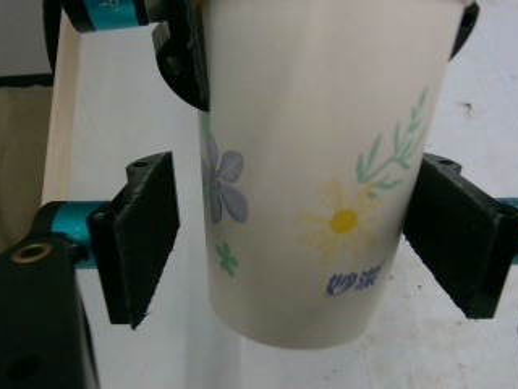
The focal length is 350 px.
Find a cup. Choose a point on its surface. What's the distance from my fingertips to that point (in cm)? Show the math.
Where the fingertips would meet: pixel (288, 214), depth ≈ 11.2 cm
Cup: pixel (326, 67), depth ≈ 5.6 cm
Ahead = object depth - fingertip depth = 5.6 - 11.2 = -5.6 cm
Right of the fingertips ≈ 0.2 cm
Down from the fingertips ≈ -2.7 cm
Total distance = √(ahead² + right² + down²) = √((-5.6)² + 0.2² + (-2.7)²) = 6.2 cm
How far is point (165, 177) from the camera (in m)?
0.088
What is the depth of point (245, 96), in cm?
6.2
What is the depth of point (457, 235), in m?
0.072
